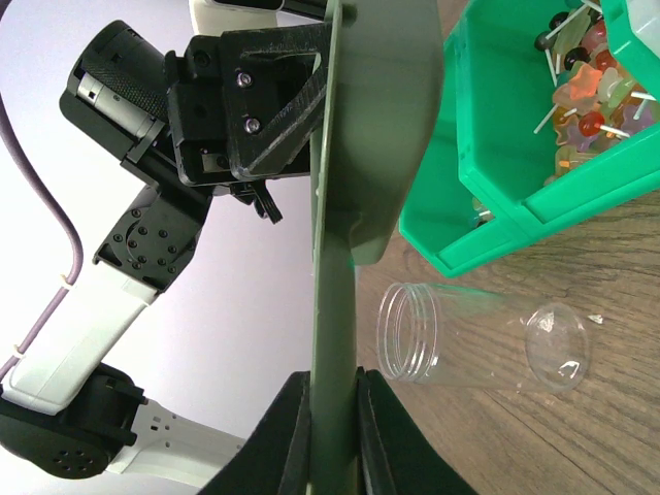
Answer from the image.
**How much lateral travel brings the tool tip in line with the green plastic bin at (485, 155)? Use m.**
Approximately 0.101 meters right.

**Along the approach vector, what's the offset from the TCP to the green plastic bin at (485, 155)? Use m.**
Roughly 0.199 meters.

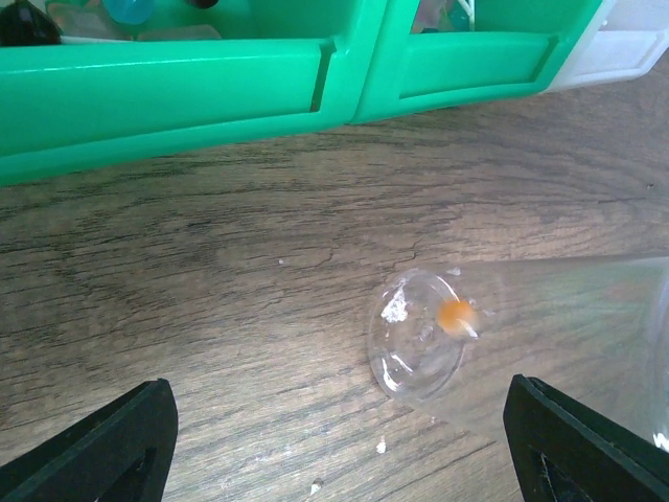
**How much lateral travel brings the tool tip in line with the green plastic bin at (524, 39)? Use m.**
Approximately 0.076 meters right.

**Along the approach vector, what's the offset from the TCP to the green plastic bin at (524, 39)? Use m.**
Roughly 0.118 meters.

